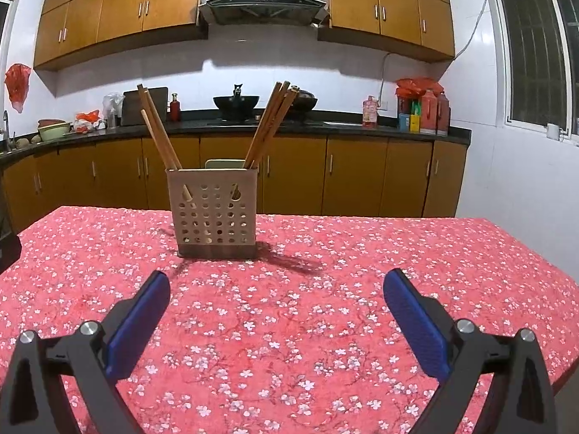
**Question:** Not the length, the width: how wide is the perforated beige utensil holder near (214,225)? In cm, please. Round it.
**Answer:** roughly 13 centimeters

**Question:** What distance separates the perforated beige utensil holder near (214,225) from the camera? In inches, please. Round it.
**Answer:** roughly 15 inches

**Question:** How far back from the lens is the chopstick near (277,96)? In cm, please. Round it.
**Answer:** roughly 30 centimeters

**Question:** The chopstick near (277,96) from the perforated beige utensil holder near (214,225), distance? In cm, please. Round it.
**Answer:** roughly 21 centimeters

